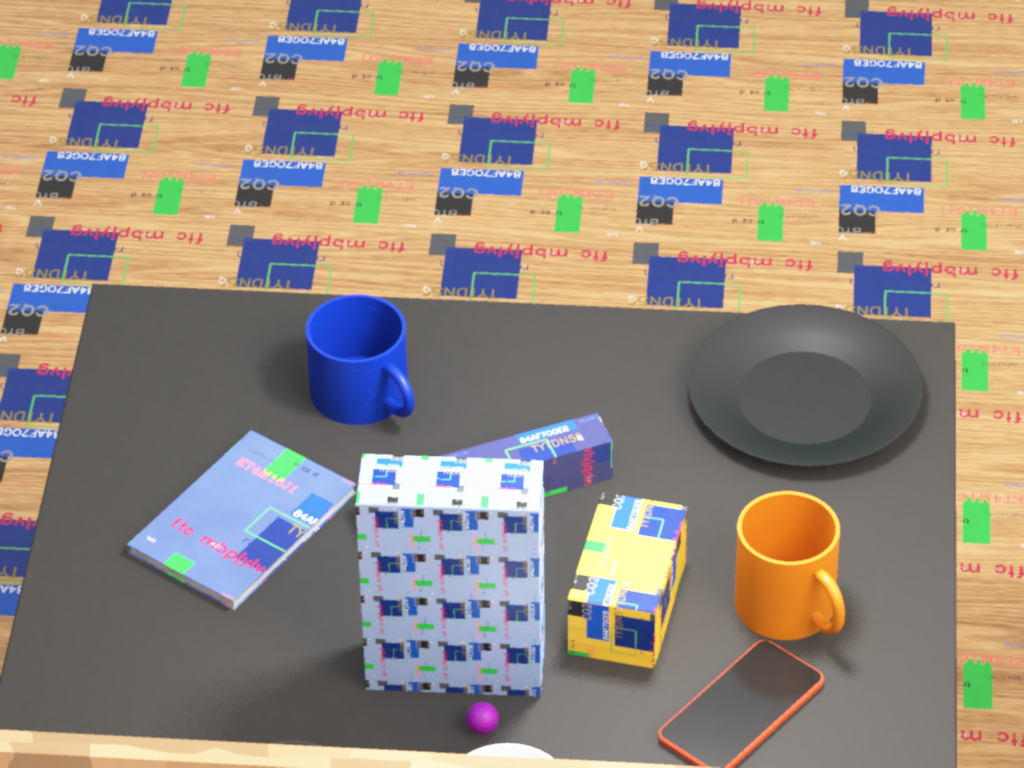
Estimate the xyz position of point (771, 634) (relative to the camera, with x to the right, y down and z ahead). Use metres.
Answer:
(0.219, 0.211, 3.288)

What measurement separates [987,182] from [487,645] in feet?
5.40

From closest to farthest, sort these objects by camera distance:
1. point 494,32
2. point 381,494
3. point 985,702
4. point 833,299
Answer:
point 381,494
point 985,702
point 833,299
point 494,32

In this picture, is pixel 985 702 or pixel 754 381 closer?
pixel 754 381

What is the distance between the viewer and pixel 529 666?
10.570 ft

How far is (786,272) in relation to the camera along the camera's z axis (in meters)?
4.56

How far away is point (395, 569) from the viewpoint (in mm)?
3152

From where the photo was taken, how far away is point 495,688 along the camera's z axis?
3243mm

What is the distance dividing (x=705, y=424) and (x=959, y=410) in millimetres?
1000

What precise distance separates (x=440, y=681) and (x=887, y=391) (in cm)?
52.7

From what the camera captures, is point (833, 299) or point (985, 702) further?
point (833, 299)

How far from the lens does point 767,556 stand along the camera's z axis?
3.33 meters

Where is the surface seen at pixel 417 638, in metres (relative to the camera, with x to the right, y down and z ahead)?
(-0.078, 0.209, 3.207)

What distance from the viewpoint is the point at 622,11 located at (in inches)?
193.78

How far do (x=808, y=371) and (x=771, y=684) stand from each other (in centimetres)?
38.5

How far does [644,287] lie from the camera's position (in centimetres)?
454.7

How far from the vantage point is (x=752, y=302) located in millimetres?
4526
